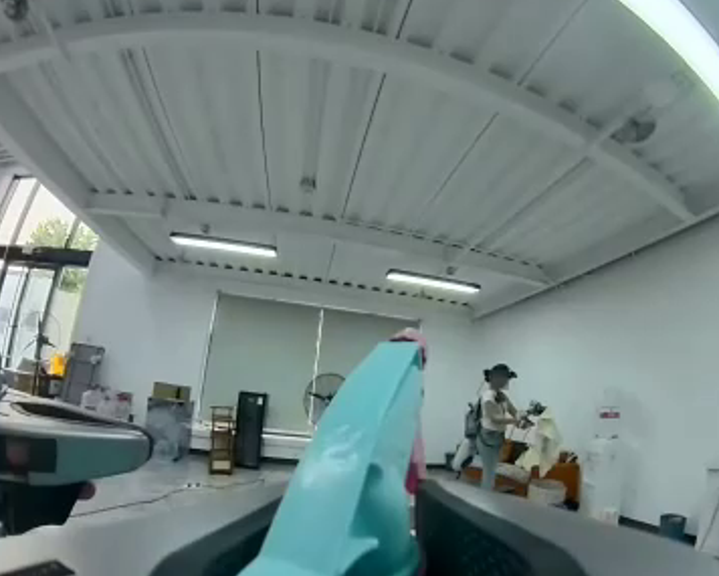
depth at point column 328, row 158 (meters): 2.30
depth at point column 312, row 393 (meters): 4.10
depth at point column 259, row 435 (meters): 3.57
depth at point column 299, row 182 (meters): 2.60
